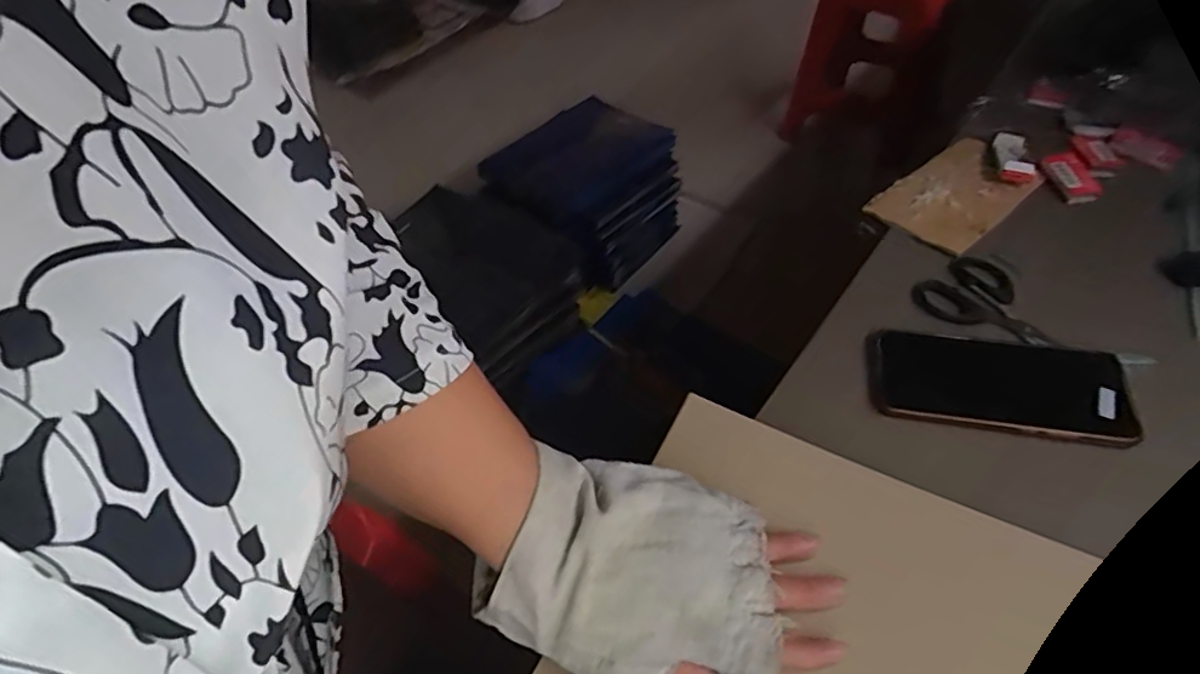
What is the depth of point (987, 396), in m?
0.467
